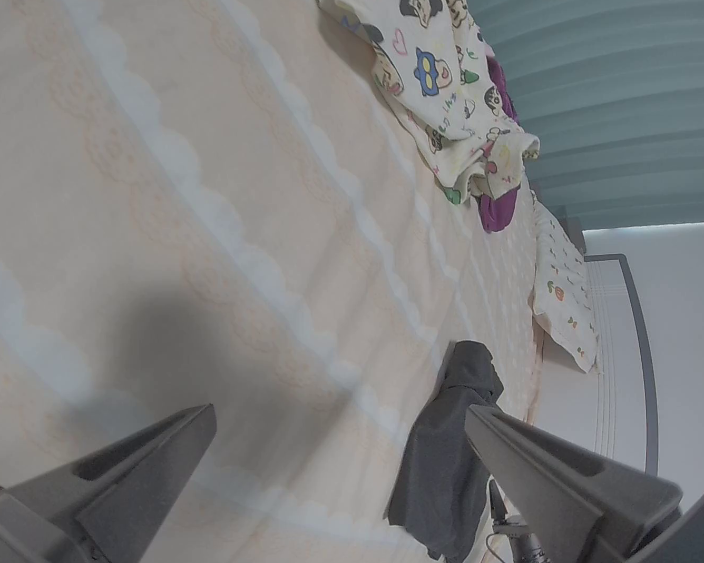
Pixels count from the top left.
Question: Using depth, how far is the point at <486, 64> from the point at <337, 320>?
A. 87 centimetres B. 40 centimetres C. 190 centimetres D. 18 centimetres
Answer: B

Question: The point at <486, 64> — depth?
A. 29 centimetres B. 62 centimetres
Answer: A

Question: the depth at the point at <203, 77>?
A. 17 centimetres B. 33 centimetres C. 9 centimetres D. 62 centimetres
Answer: C

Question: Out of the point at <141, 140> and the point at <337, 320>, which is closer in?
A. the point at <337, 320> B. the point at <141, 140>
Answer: B

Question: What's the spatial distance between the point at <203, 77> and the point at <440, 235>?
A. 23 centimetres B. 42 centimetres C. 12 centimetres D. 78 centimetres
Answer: A

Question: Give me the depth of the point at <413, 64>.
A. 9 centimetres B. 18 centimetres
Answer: B

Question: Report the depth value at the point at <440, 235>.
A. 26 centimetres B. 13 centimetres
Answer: A

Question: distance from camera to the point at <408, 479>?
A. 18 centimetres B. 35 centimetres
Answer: A

